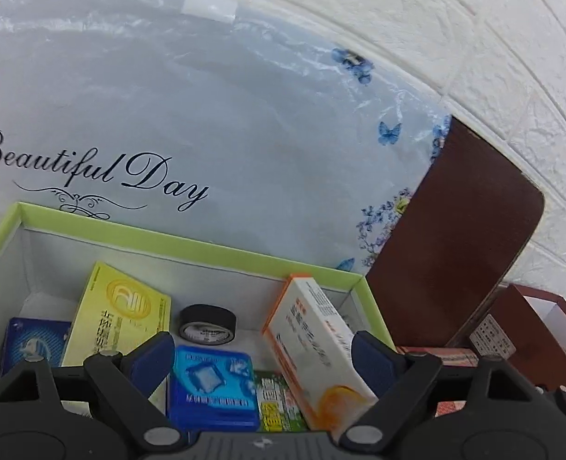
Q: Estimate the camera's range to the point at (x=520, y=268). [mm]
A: around 414 millimetres
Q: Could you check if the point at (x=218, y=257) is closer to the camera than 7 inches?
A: no
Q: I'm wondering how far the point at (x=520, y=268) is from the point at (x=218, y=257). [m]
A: around 0.433 metres
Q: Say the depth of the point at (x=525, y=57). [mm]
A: around 231 millimetres
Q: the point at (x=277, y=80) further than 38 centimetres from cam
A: no
